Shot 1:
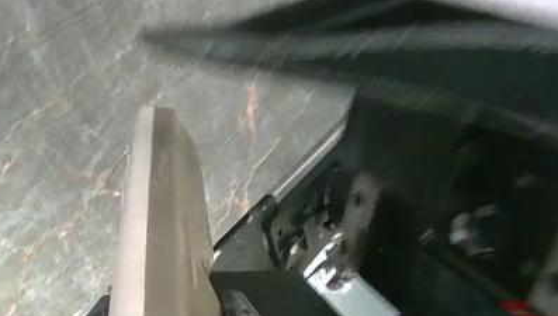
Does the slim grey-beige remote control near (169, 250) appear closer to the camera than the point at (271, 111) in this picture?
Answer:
Yes
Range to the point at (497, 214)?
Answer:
17.9 cm
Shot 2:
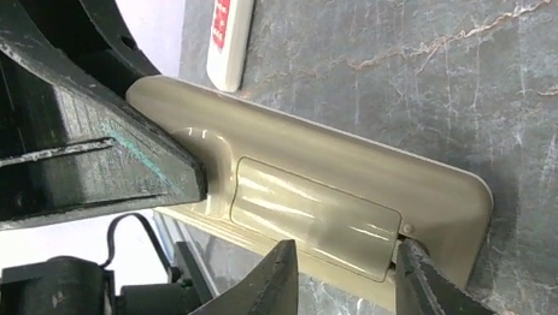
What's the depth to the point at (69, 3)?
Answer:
22.6 cm
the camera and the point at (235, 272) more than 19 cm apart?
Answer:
Yes
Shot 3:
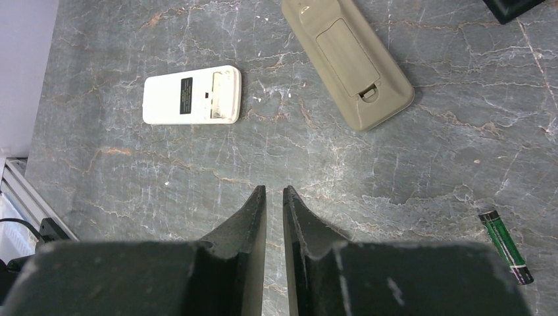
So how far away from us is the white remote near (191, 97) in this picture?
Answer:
28.4 cm
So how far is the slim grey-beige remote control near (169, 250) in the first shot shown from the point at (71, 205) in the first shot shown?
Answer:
24.8 cm
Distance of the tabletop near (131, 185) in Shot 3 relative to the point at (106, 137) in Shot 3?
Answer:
8.8 cm
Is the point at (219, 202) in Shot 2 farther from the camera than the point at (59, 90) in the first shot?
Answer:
No
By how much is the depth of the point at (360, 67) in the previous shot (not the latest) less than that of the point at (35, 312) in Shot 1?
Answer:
9.7 cm
